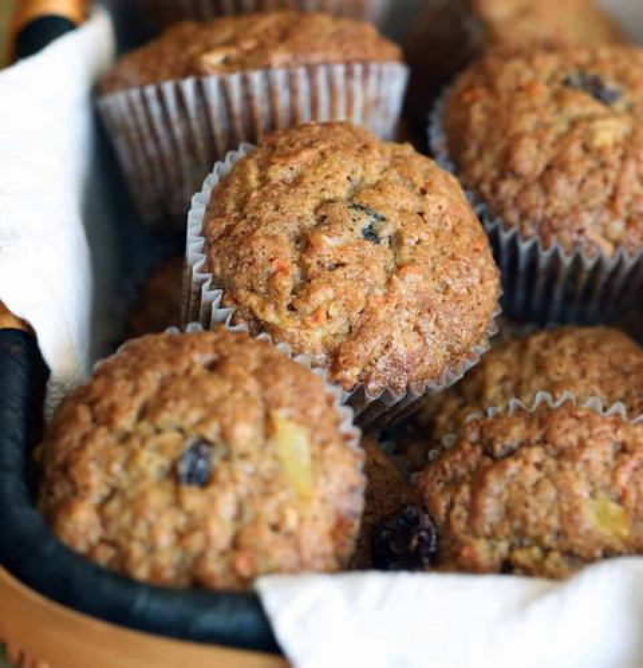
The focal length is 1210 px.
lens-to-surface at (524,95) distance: 34.8 cm.
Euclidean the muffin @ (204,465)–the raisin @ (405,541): 5.1 cm.
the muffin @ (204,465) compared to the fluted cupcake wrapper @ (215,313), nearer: The muffin.
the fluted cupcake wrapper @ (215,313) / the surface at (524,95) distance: 12.3 cm.
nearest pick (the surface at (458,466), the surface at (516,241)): The surface at (458,466).
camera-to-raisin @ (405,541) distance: 26.2 cm.
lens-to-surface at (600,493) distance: 25.7 cm.
